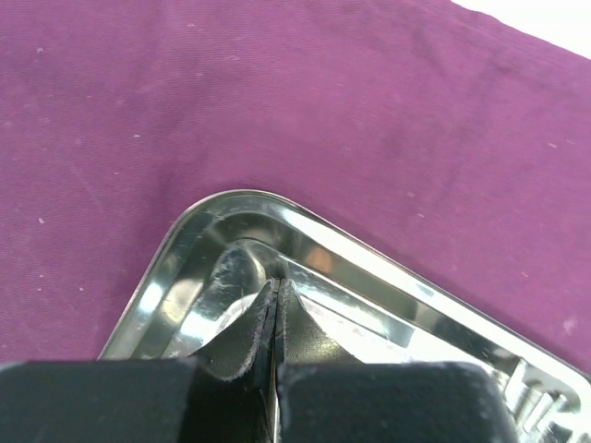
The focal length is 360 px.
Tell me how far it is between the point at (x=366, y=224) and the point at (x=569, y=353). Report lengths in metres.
0.134
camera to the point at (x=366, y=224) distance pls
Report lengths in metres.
0.155
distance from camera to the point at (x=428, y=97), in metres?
0.148
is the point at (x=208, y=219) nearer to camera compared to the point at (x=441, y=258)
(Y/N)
Y.
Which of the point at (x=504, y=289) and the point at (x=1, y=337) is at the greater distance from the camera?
point at (x=504, y=289)
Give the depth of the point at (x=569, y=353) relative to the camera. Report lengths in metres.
0.185
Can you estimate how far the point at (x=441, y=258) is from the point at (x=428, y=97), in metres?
0.071
